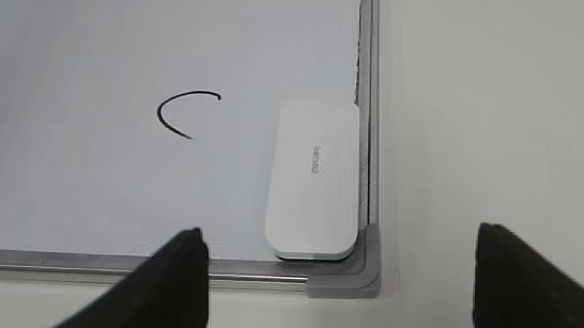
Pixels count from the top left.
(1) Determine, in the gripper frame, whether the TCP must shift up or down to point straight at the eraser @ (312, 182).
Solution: down
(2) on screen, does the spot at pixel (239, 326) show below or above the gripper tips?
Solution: below
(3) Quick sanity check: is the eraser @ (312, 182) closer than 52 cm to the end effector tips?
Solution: yes
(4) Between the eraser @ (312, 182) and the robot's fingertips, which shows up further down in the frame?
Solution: the robot's fingertips
